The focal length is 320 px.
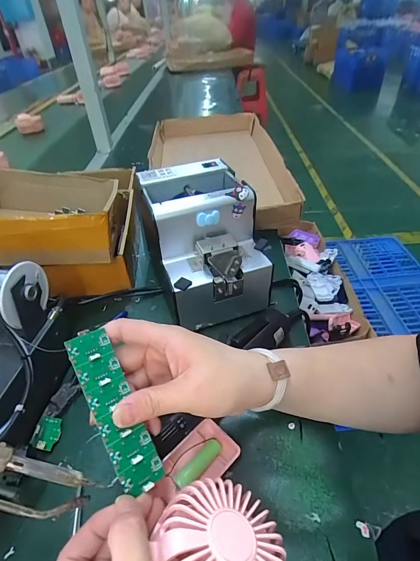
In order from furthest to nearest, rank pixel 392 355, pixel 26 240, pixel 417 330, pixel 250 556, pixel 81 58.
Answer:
pixel 417 330, pixel 81 58, pixel 26 240, pixel 392 355, pixel 250 556

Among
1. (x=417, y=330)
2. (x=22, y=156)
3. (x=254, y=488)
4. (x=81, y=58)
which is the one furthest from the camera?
(x=22, y=156)

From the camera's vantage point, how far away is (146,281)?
49.0cm

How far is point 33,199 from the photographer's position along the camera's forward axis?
533 mm

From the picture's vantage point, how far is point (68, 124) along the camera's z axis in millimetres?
1416

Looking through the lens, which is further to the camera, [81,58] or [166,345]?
[81,58]

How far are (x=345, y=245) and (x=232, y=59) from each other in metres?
1.595

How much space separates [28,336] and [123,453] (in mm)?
162

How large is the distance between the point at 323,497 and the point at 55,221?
1.242 ft

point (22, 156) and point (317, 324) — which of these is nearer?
point (317, 324)

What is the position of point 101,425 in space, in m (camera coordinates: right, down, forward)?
(-0.076, 0.102, 0.228)

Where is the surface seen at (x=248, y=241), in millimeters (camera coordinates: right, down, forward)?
(49, -50, 418)

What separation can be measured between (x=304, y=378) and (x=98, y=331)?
17.7cm

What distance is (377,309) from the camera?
864mm

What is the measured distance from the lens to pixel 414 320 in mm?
834

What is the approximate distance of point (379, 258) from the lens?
1.035 m

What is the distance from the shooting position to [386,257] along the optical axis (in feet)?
3.395

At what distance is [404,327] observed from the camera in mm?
820

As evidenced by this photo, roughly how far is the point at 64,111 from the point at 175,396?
1513 mm

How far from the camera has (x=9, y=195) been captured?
1.700 feet

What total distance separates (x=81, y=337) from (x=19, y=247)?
7.73 inches

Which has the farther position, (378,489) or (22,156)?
(22,156)

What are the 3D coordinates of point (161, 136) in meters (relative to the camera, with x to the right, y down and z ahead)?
(-0.137, -0.409, 0.918)
